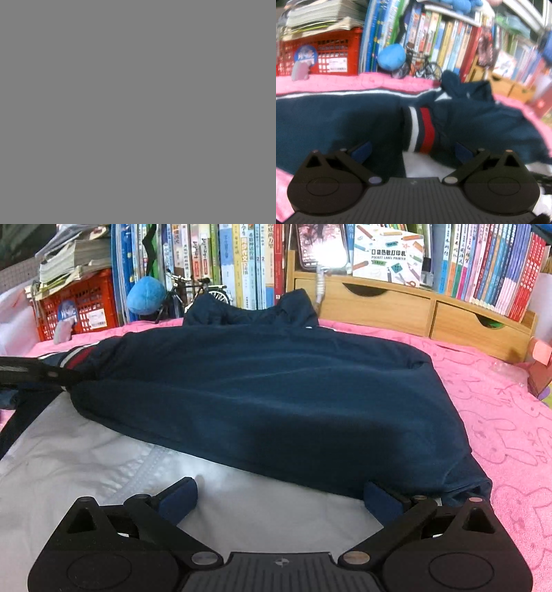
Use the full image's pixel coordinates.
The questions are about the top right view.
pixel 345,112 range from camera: 7.6 inches
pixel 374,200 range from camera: 1.7 inches
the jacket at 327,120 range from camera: 6.9 inches
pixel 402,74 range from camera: 13.7 inches
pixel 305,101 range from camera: 7.6 inches
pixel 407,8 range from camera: 10.6 inches
